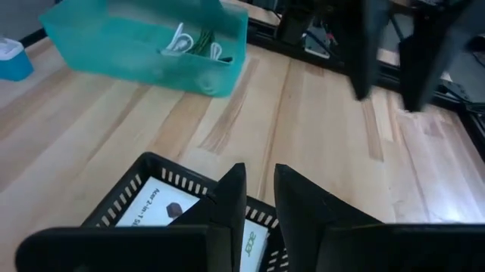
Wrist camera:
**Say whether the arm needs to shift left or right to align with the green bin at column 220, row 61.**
Left.

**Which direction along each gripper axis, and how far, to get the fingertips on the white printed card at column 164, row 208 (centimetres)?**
Left 7.6 cm, then down 7.6 cm, then forward 7.7 cm.

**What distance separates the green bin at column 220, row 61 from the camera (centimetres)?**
32.0 cm.

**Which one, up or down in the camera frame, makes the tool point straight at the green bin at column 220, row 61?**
Up.

